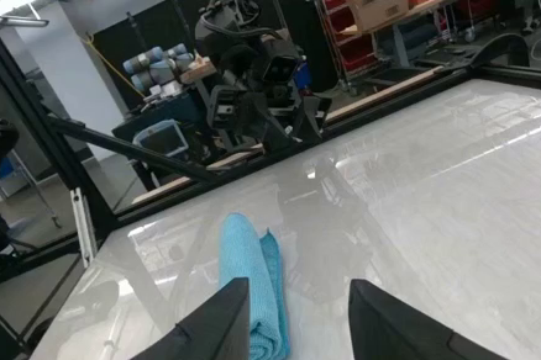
Query: Looking at the image, is the towel seen at (251,259) situated on the gripper's left or right? Format: JSON
Result: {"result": "left"}
Query: What distance along the pointing axis separates the jaws from the towel seen at (251,259) (cm)? Format: JSON
Result: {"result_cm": 23.3}
